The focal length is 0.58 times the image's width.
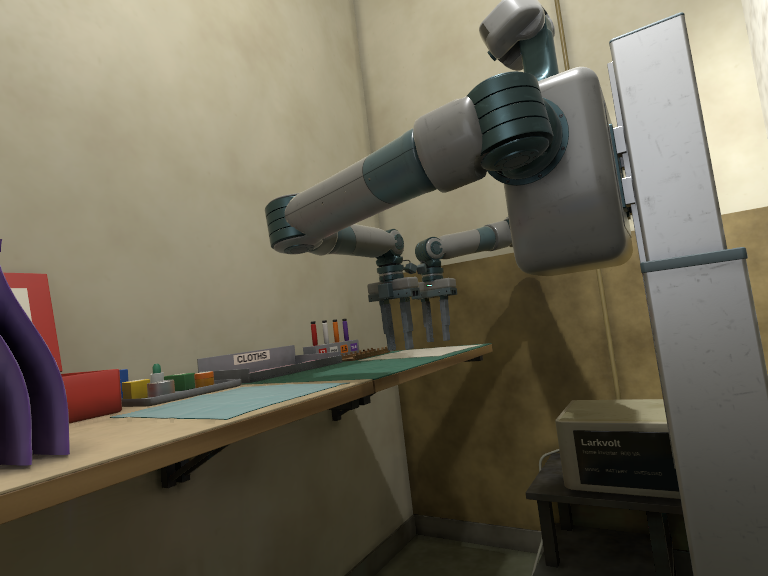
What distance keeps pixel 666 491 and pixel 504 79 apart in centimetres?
110.6

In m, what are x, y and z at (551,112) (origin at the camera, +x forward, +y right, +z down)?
(0.652, 0.241, -0.252)

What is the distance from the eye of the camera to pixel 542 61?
0.83 m

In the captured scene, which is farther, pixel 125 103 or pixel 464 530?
pixel 464 530

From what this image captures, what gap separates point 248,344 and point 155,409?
2.032ft

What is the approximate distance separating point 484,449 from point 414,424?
31.0cm

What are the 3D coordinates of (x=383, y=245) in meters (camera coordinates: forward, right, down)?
(1.089, -0.001, -0.102)

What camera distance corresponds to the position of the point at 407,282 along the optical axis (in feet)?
3.62

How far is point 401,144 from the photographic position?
672mm

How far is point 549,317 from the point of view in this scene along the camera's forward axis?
1.64 m

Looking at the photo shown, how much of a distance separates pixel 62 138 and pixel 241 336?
0.62 meters

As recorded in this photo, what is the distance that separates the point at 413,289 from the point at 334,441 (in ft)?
2.39

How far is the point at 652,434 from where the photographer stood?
3.787ft

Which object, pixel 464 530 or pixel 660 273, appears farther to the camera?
pixel 464 530

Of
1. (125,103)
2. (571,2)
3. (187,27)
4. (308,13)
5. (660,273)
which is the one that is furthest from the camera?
(308,13)

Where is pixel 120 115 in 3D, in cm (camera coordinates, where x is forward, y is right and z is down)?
(107.2, -62.3, -40.8)

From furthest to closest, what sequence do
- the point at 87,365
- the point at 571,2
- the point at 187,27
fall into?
the point at 571,2 → the point at 187,27 → the point at 87,365

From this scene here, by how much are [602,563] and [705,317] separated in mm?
1067

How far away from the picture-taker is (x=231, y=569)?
1152 millimetres

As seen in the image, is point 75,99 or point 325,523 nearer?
point 75,99

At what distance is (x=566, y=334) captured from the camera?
5.266ft

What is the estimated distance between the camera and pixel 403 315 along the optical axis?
1.13 metres

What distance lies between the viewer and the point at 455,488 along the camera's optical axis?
1821 millimetres
